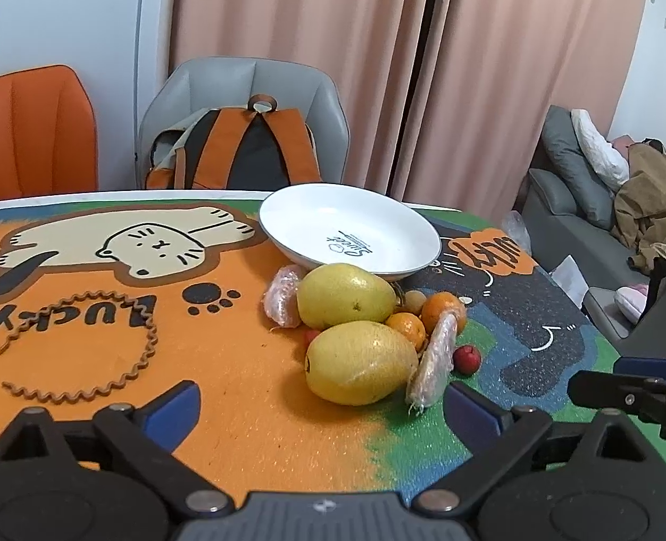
Query: I'd like the distance from the camera to the surface at column 121, row 141. Use m. Reply in plain English.
Result: It's roughly 0.968m from the lens.
Query: As seen in the photo, which lies farther from the camera: the surface at column 424, row 418 or the surface at column 582, row 308? Reply in plain English.
Result: the surface at column 582, row 308
Query: What's the distance between the surface at column 424, row 418 and the surface at column 389, row 351 in m? Reply in plain English.
Result: Just about 0.070m.
Query: Does the surface at column 256, row 257 lie farther from the camera than the surface at column 384, row 153?
Result: no
Query: What's the camera's distance to the surface at column 389, row 351 in m? Reply in plain English.
Result: Close to 0.264m.
Query: How far does the camera sit from the surface at column 295, row 86 in m? Reply in plain English.
Result: Its depth is about 0.860m.
